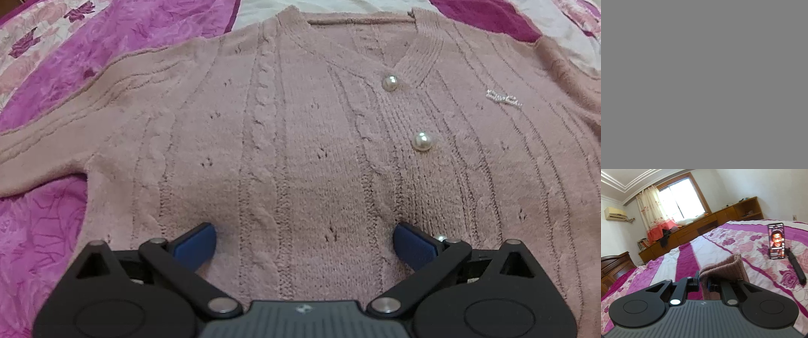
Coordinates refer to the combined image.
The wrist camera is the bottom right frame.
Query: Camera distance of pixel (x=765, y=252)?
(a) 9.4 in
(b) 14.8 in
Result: (b) 14.8 in
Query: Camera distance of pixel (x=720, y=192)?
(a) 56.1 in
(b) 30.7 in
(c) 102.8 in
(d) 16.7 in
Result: (c) 102.8 in
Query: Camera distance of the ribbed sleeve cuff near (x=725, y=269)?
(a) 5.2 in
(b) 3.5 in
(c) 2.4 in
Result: (b) 3.5 in
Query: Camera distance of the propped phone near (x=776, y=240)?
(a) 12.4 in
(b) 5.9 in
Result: (a) 12.4 in
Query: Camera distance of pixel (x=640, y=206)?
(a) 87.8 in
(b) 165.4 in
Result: (a) 87.8 in
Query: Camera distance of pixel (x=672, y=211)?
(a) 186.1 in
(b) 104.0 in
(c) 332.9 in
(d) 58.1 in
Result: (b) 104.0 in
